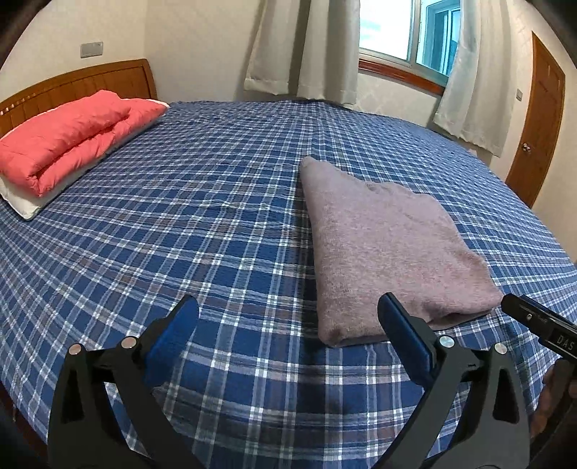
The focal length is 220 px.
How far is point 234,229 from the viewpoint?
0.27 meters

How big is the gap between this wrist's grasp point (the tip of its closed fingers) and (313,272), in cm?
10.4

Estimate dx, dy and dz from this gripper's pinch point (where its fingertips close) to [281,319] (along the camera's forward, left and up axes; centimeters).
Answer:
(5.6, 0.8, -4.1)

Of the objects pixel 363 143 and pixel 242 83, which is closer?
pixel 363 143

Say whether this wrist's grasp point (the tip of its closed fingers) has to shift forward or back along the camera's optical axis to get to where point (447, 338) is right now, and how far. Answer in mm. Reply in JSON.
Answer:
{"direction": "back", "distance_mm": 67}

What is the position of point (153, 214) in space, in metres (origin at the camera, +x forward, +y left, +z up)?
(0.285, 0.202, 0.028)

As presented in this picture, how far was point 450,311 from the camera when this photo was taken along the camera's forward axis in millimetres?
160

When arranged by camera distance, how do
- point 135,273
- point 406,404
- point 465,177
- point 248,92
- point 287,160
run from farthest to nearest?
point 248,92, point 465,177, point 287,160, point 135,273, point 406,404

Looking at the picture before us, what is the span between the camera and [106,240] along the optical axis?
23.6 centimetres

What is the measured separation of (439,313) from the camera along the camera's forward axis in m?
0.16

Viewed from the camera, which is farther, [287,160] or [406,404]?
[287,160]

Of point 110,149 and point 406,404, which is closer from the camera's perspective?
point 406,404

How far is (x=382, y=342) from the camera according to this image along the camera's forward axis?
0.560ft

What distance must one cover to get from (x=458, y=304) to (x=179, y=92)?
160.0 centimetres

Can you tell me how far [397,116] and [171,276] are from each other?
1.44m

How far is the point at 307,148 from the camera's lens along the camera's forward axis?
51.1 centimetres

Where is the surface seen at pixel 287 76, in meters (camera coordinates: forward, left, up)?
(0.981, 0.010, 0.841)

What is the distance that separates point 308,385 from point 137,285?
194 mm

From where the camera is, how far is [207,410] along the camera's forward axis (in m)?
0.12

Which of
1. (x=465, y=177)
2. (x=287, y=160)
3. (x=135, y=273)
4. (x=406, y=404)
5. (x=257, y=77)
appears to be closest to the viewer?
(x=406, y=404)

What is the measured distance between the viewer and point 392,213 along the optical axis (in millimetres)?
265

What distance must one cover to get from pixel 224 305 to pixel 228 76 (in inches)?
52.52

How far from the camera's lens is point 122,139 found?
0.50 meters

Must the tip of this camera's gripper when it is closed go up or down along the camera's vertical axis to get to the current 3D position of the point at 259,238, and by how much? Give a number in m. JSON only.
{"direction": "up", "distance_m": 0.028}

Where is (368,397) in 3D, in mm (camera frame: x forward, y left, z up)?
(133, -62, -130)

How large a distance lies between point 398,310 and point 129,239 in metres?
0.31

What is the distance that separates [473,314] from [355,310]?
0.548 ft
